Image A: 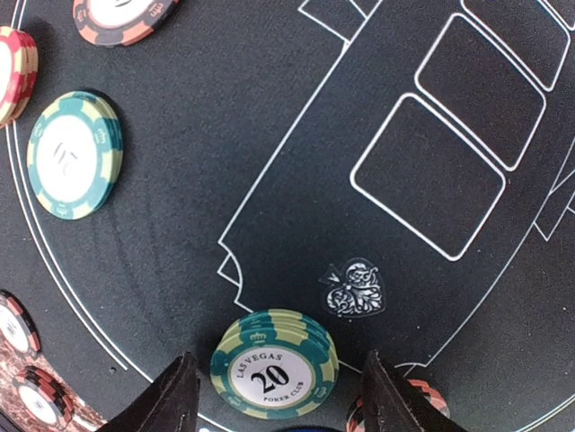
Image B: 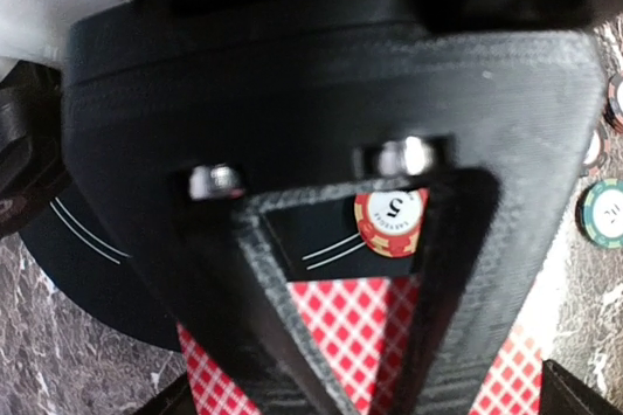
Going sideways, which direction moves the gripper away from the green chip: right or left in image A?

right

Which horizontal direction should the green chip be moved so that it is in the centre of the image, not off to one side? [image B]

left

